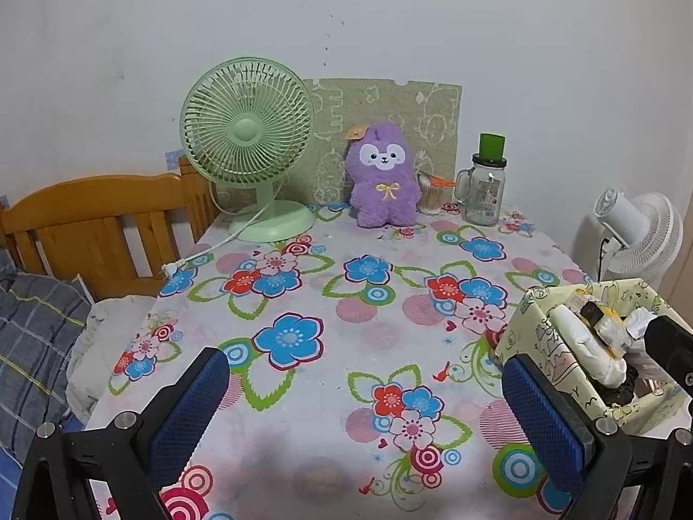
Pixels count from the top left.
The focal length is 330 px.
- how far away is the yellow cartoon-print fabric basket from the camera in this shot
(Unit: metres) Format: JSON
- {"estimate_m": 0.266}
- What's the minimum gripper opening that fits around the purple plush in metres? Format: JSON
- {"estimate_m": 0.121}
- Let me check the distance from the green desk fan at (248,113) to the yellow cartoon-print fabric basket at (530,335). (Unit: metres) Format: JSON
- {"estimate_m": 0.463}
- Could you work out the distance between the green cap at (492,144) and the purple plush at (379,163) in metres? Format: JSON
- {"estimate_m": 0.229}
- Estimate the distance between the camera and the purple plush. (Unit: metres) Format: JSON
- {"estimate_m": 0.622}
